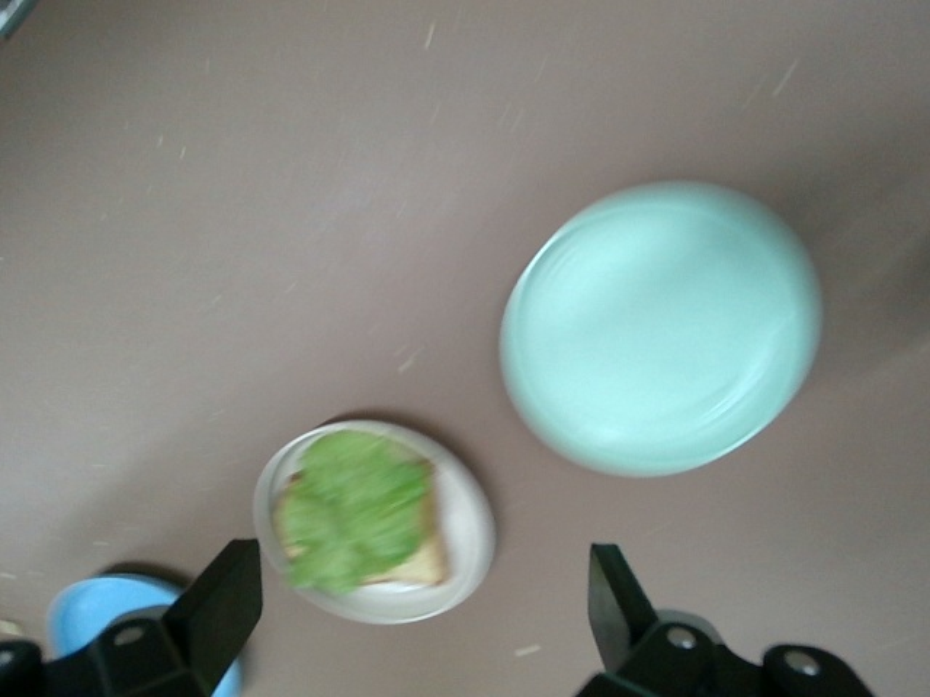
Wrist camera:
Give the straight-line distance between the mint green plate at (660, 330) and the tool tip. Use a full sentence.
The straight-line distance between the gripper tips and the mint green plate at (660, 330) is 11.3 in.
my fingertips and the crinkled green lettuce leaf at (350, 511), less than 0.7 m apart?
yep
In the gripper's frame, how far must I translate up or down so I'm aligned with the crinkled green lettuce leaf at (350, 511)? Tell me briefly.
Shift 4.4 in down.
